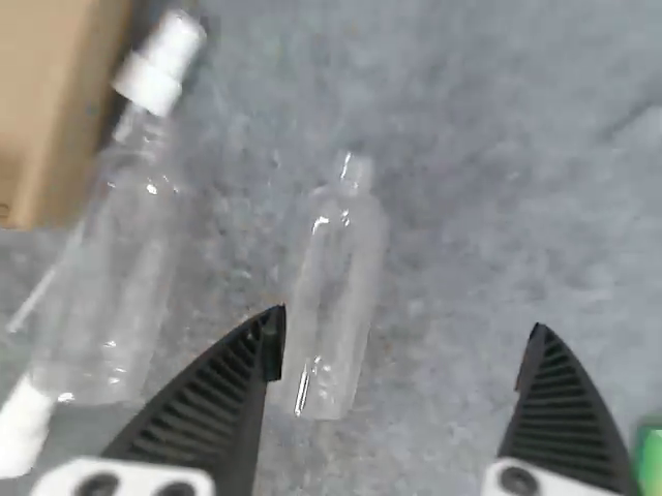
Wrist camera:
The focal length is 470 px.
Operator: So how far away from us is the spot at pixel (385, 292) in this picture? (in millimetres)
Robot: 236 mm
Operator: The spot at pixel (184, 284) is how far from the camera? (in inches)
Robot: 8.3 in
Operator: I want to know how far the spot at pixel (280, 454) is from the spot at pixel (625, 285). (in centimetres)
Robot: 21.4 cm
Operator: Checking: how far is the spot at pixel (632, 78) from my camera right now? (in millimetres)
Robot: 266 mm
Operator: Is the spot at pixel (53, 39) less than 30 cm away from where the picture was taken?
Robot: Yes
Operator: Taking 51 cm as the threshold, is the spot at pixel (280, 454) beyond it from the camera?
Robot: No
